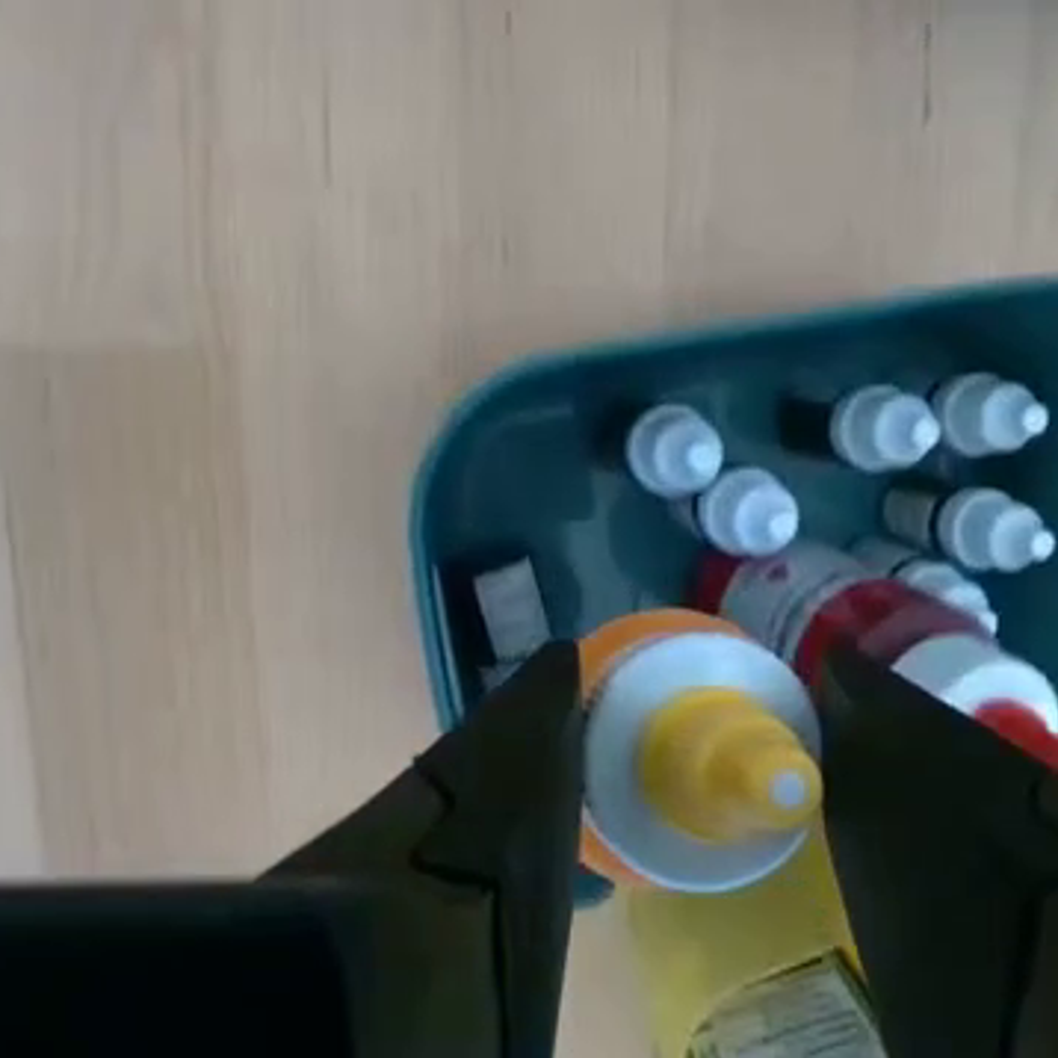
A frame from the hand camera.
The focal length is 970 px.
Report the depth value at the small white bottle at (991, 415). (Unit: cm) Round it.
approximately 20 cm
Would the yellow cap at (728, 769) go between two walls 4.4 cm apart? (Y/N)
Y
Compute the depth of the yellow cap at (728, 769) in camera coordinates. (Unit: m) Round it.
approximately 0.09 m
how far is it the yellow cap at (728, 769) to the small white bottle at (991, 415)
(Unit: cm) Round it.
approximately 14 cm
